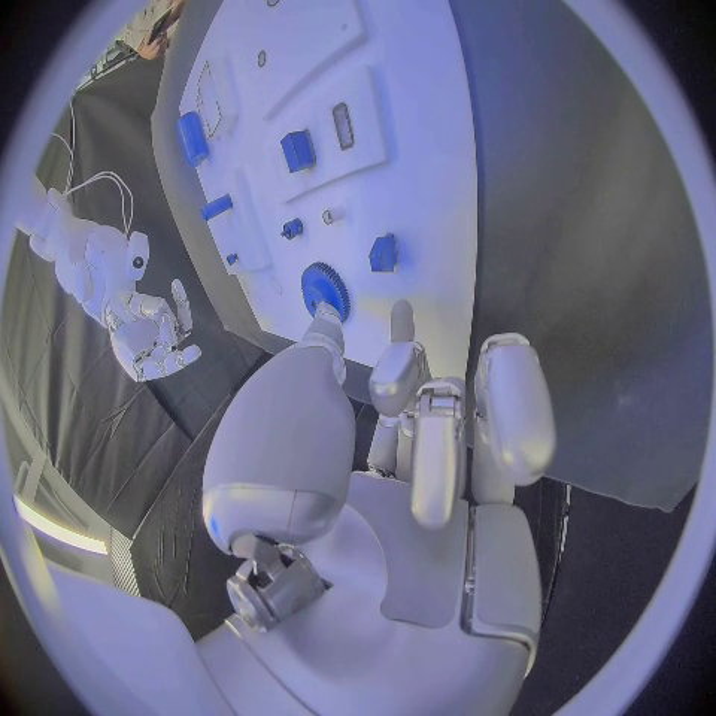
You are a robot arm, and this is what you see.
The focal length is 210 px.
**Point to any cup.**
can't see any cup

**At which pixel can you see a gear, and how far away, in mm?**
<322, 288>, 193 millimeters

